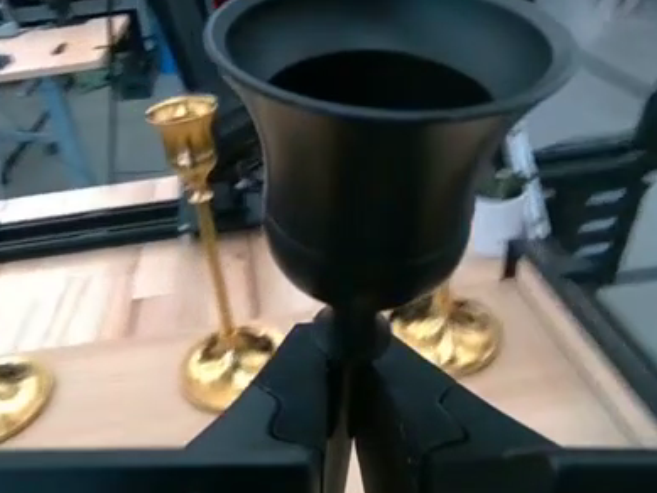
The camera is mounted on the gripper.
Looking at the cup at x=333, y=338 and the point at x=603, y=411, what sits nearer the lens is the cup at x=333, y=338.
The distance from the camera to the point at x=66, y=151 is 228.6 cm.
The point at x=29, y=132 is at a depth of 305.3 cm.
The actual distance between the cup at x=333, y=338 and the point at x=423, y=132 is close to 3.9 cm.
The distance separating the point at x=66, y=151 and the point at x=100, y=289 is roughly 192.1 cm.
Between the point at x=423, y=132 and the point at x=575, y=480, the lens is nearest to the point at x=575, y=480.
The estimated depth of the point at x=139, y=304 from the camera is 60.9 cm.
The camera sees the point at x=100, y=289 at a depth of 63.3 cm.
